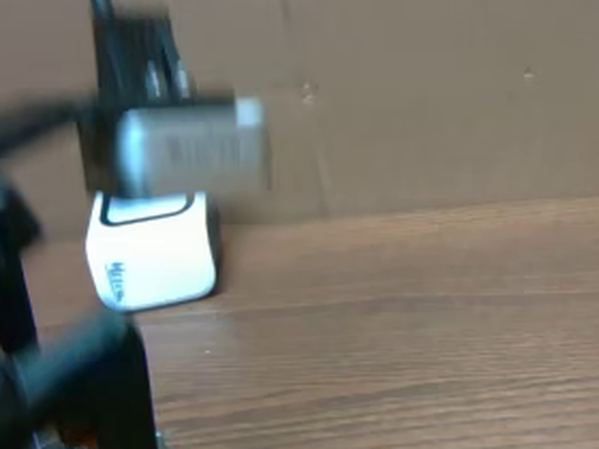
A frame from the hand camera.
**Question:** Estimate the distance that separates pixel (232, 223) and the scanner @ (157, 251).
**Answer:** Somewhere around 15.7 cm.

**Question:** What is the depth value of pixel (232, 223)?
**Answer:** Close to 69.1 cm.

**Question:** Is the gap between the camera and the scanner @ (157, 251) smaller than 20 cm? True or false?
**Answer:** False

